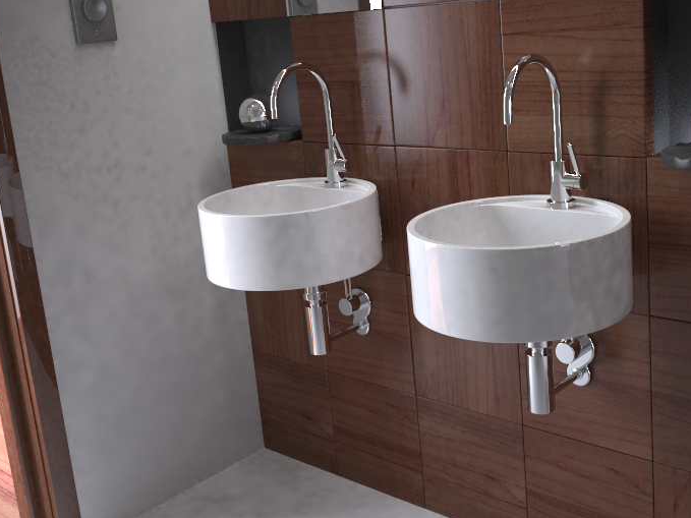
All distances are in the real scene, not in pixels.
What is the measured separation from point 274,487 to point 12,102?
1236mm

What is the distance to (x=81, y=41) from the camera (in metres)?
2.18

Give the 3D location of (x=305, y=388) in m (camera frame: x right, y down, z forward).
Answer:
(-0.11, 0.36, 2.58)

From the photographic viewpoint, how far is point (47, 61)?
2142 millimetres

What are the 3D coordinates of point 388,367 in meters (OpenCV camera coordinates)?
(0.11, 0.28, 2.32)

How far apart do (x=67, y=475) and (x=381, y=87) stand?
4.06 feet

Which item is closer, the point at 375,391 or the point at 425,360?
the point at 425,360

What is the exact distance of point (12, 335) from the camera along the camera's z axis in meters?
2.23

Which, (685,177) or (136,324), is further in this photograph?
(136,324)

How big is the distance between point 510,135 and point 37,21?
1.13 m

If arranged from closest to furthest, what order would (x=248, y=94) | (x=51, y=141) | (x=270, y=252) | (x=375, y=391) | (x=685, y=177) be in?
(x=685, y=177) < (x=270, y=252) < (x=51, y=141) < (x=375, y=391) < (x=248, y=94)

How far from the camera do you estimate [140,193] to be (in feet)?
7.78

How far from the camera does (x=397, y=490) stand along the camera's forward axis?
7.96ft

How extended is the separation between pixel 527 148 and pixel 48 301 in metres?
1.20

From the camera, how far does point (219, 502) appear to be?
252 cm

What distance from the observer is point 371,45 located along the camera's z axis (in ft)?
6.83

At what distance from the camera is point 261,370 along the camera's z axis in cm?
271

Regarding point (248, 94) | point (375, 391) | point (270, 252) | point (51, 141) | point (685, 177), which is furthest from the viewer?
point (248, 94)

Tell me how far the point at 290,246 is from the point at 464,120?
47 cm

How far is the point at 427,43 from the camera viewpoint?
197 centimetres

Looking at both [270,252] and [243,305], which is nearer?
[270,252]

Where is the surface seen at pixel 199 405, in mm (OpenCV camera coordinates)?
(-409, 412, 2598)

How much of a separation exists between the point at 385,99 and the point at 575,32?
1.73 feet
